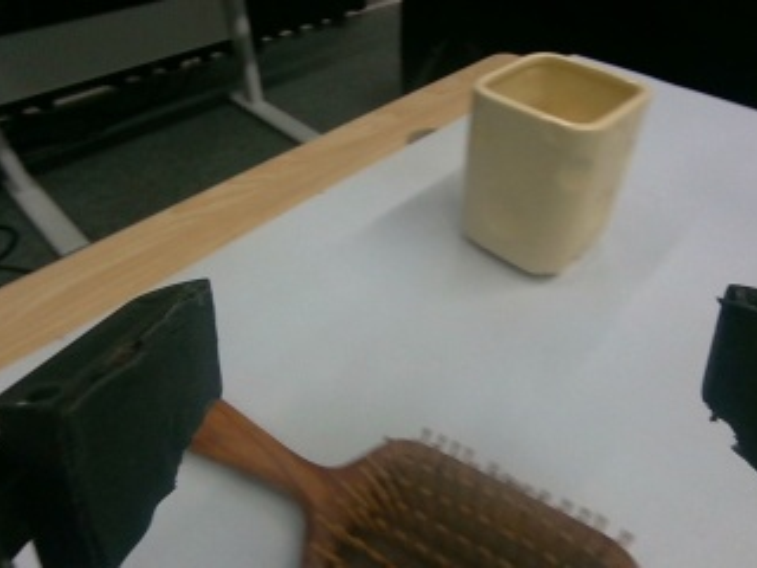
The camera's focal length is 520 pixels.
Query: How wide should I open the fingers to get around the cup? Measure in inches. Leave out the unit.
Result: 3.8
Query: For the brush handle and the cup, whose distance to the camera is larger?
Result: cup
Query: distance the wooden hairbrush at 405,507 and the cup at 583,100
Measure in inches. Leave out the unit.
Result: 10.2
